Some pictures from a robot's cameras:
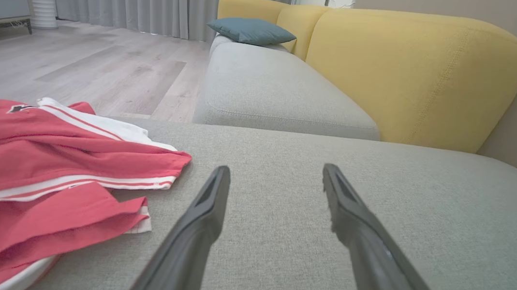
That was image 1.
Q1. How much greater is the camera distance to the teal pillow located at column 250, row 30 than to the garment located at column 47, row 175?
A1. My estimate is 1402mm.

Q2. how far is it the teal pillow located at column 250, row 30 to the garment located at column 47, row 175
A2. I get 1619mm.

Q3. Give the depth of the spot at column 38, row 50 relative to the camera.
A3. 1889mm from the camera.

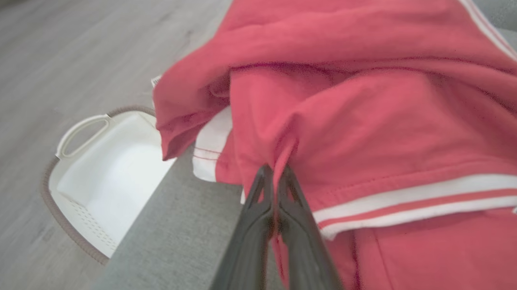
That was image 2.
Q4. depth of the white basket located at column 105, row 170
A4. Somewhere near 508mm.

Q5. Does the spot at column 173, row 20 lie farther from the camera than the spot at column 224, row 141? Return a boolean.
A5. True

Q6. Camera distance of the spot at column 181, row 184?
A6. Depth: 160mm.

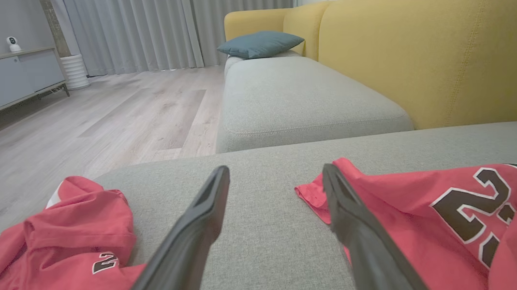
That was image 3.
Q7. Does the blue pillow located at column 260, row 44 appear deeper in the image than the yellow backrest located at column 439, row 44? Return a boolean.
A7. True

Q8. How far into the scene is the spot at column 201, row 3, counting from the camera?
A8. Roughly 3322mm from the viewpoint.

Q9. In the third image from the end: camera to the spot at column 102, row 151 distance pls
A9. Close to 250mm.

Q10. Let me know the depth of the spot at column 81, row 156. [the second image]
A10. Close to 506mm.

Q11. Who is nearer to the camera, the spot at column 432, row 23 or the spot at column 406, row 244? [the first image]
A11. Looks like the spot at column 406, row 244.

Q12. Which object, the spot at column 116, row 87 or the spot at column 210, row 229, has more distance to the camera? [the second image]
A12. It's the spot at column 116, row 87.

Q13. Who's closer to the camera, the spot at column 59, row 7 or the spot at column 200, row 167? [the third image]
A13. Should be the spot at column 200, row 167.

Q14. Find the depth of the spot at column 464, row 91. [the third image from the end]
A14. It's about 591mm away.

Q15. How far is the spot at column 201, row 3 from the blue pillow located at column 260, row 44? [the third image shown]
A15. I'd say 2253mm.

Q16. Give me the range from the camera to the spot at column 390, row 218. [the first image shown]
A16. Roughly 281mm from the viewpoint.

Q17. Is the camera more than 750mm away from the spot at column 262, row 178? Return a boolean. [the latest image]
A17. False

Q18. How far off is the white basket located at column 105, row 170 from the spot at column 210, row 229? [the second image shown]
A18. I'd say 470mm.

